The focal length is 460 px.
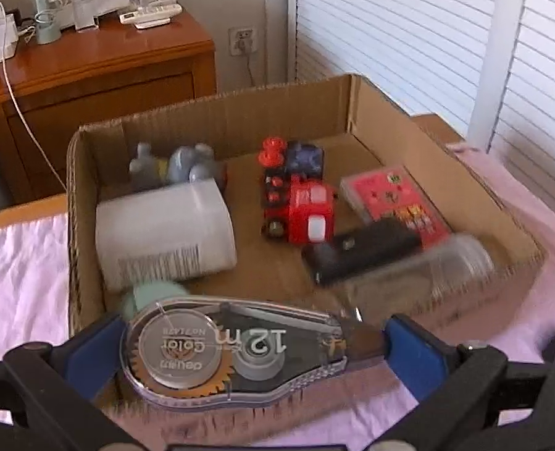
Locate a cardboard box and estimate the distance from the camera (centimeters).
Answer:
(213, 111), 36.7 centimeters

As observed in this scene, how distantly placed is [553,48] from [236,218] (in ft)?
1.519

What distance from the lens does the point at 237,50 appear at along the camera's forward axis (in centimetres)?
127.2

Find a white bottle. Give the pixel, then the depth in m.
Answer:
(163, 238), 0.265 m

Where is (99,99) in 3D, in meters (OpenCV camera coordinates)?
(-0.332, -0.233, 0.791)

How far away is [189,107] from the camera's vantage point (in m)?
0.358

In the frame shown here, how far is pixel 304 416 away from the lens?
22.9 cm

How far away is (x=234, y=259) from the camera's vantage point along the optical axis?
0.940 ft

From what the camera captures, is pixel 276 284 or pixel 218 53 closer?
pixel 276 284

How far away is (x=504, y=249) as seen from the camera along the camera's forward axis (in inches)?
10.16

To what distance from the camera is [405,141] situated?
34.7cm

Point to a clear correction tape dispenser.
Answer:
(237, 352)

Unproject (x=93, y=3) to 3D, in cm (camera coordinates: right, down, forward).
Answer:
(-42.4, -51.5, 92.0)

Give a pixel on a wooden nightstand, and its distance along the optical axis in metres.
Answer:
(102, 68), 0.756 metres

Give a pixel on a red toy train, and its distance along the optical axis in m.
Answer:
(299, 198), 0.303 m

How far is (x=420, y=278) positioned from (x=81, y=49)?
828 mm

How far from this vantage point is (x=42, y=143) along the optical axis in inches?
31.13

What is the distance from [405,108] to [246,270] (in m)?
0.700

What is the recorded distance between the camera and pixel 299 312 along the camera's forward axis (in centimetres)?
14.4

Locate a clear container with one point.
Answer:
(460, 259)

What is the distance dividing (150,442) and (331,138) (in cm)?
31.6

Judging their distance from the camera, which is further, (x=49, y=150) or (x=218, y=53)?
(x=218, y=53)

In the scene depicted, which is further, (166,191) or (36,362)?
(166,191)
